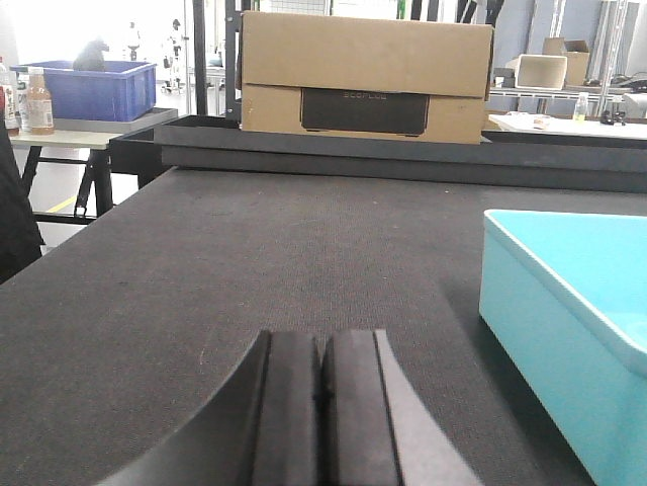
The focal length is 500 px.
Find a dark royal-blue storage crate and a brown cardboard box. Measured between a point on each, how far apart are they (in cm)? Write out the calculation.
Dark royal-blue storage crate: pixel (96, 90), depth ≈ 149.0 cm
Brown cardboard box: pixel (364, 76), depth ≈ 94.0 cm
Offset across the image ≈ 74.5 cm
Depth offset = 149.0 - 94.0 = 55.0 cm
Straight-line distance = sqrt(offset across the image^2 + depth offset^2) = sqrt(74.5^2 + 55.0^2) = 92.6 cm
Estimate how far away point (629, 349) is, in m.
0.259
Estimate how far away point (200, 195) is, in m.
0.821
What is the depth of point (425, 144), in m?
0.949
